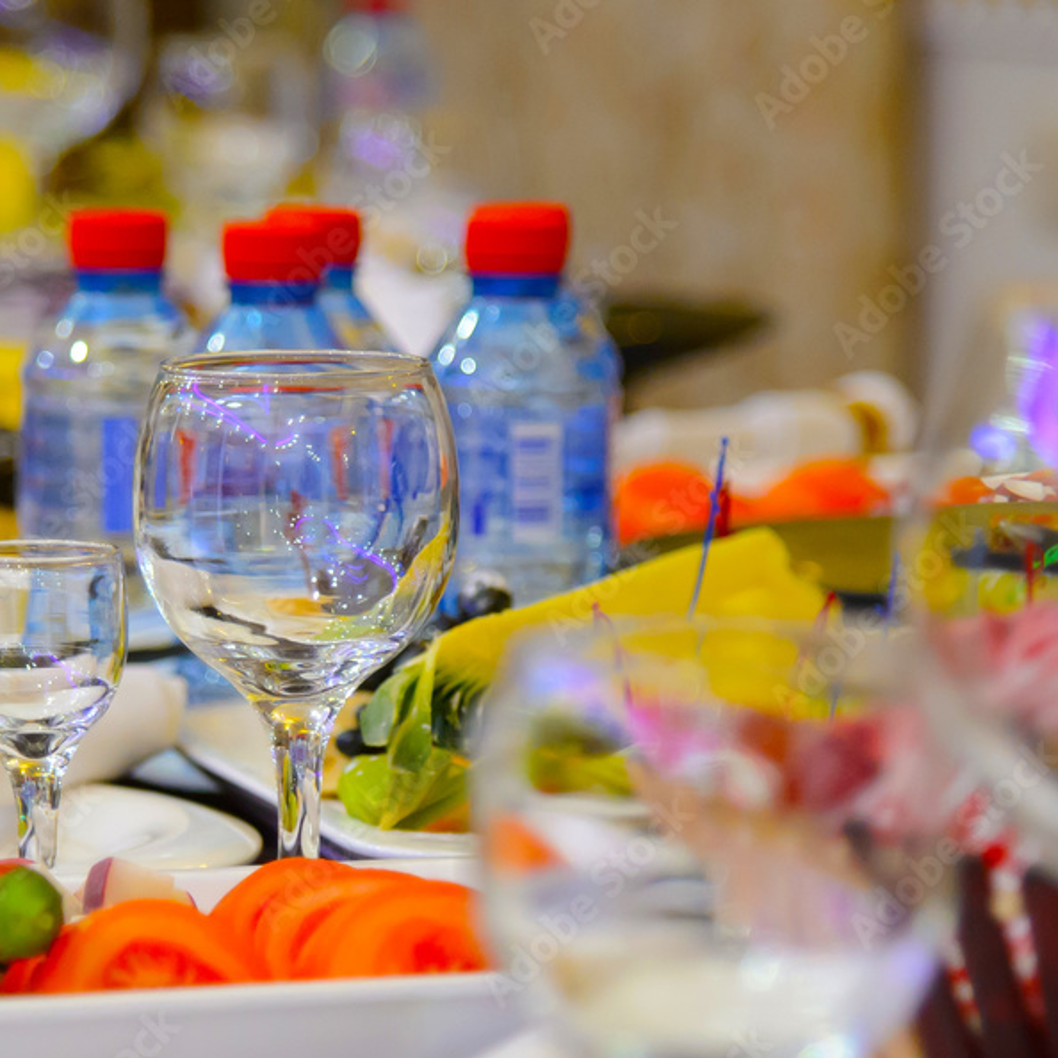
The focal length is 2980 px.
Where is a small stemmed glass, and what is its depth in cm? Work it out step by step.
Location: (296, 533)
Endpoints: (296, 355), (296, 854)
Span in the image = 854 - 355 = 499 px
Physical span ≈ 12.7 cm
Distance from the camera = focal length × physical span / span in the image = 2980 × 12.7 / 499 = 75.8 cm
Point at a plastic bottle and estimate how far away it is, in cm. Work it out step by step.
Location: (526, 414)
Endpoints: (515, 203), (537, 599)
Span in the image = √((537 - 515)² + (599 - 203)²) = 397 px
Physical span ≈ 13.0 cm
Distance from the camera = focal length × physical span / span in the image = 2980 × 13.0 / 397 = 97.6 cm
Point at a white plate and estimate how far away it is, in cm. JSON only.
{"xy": [123, 834], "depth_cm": 84.5}
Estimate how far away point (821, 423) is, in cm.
131.7
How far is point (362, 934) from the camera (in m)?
0.698
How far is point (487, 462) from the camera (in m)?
0.979
